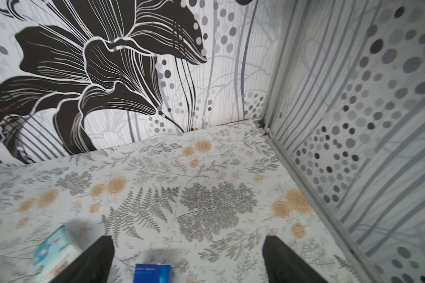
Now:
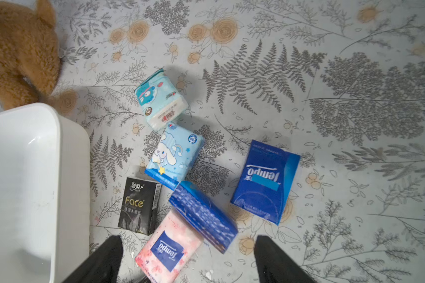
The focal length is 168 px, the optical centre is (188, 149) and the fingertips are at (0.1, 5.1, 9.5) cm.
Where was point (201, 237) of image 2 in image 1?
out of view
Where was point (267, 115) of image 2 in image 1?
[151, 238]
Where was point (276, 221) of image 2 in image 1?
out of view
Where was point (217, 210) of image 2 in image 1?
out of view
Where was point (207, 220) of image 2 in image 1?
out of view
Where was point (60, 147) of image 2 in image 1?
out of view
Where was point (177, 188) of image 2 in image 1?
out of view
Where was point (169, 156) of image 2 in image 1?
out of view
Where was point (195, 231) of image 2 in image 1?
out of view
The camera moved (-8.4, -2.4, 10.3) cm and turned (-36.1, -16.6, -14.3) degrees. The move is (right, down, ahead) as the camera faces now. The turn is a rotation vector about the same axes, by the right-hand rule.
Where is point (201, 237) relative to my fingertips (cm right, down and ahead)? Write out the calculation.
Match in image 1: out of view, so can't triangulate
Depth ≈ 19.1 cm
Right of the camera ≈ 1.5 cm
Down from the camera ≈ 9.4 cm
From the fingertips = (right, down, depth) - fingertips = (1.5, 9.4, 19.1) - (0.1, 5.1, 9.5) = (1.4, 4.3, 9.6) cm
Would closing now pinch that exact spot? no
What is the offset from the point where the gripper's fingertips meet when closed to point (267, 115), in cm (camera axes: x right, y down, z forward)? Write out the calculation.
Match in image 1: (151, 238)
Lens distortion: small
Corrected for the turn = (151, 238) rotated by (36.1, 16.6, 14.3) degrees = (197, 120)
Parallax in x = 197 - 267 = -70 px
Pixels from centre = 197 - 188 = 9 px
Depth = (focal length · move right - pixels from centre · move ahead) / parallax = (168 · (-8.4) - 9 · 10.3) / (-70) = (-1411.2 - 92.7) / (-70) = -1503.9 / (-70) = 21.5 cm
Right of the camera ≈ 10.1 cm
Down from the camera ≈ -4.0 cm
From the fingertips = (right, down, depth) - fingertips = (10.1, -4.0, 21.5) - (0.1, 5.1, 9.5) = (10.0, -9.1, 12.0) cm
Would closing now pinch that exact spot? no
